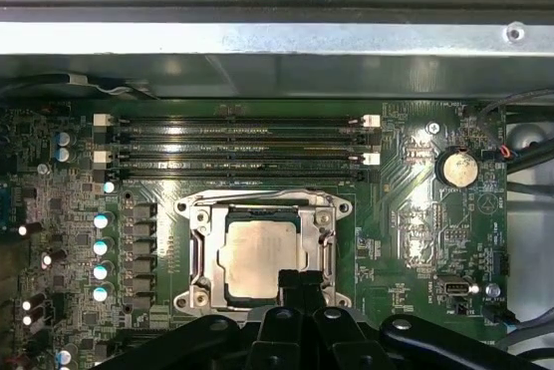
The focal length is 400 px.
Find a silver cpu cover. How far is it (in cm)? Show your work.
Location: (249, 233)
Edges: (190, 254), (335, 254)
Apparent size = 335 - 190 = 145 px
Real size: about 8.2 cm
Depth = focal length * real size / apparent size = 400 * 8.2 / 145 = 22.6 cm
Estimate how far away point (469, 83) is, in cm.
18.1
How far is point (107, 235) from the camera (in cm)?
23.0
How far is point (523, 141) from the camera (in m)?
0.244
